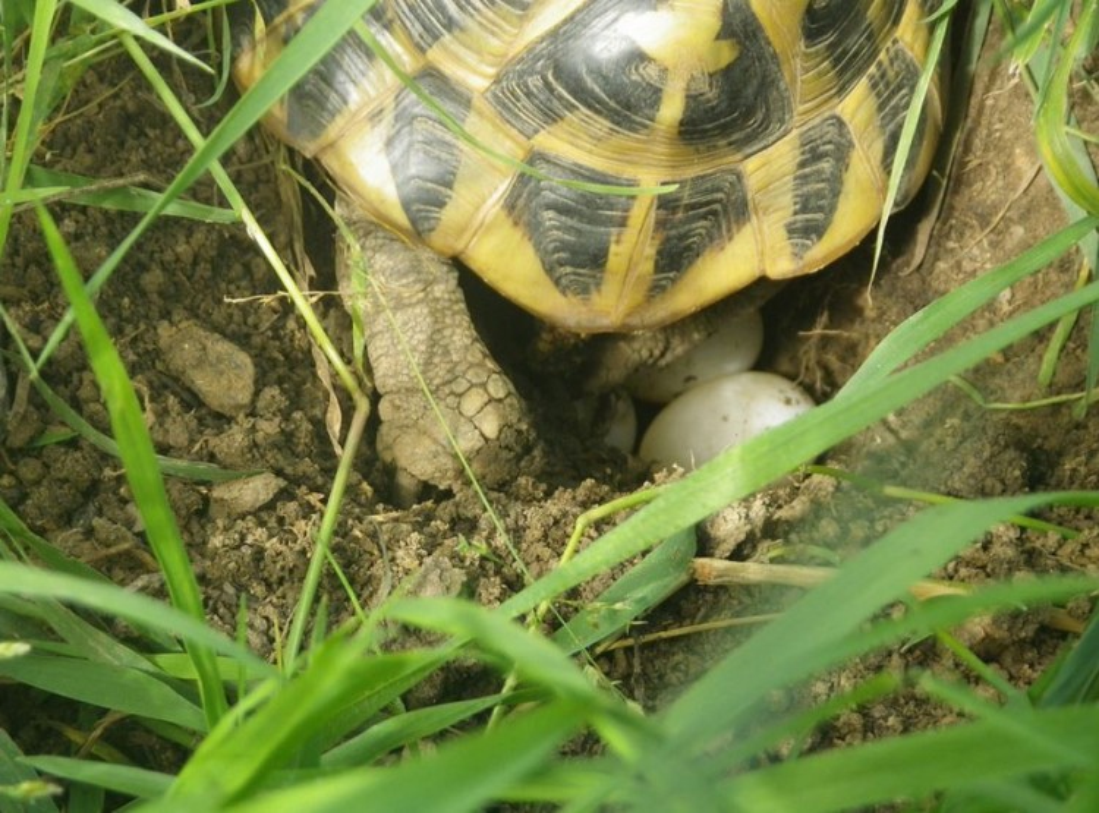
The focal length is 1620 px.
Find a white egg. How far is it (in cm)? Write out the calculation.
Position in the image: (721, 416)
Endpoints: (639, 451), (799, 387)
Size in pixels = √((799 − 639)² + (451 − 387)²) = 172 px
Physical size ≈ 3.3 cm
Distance from the camera = focal length × physical size / size in pixels = 1620 × 3.3 / 172 = 31.1 cm
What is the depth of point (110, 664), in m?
0.221
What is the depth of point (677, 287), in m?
0.291
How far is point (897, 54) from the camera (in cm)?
29.7
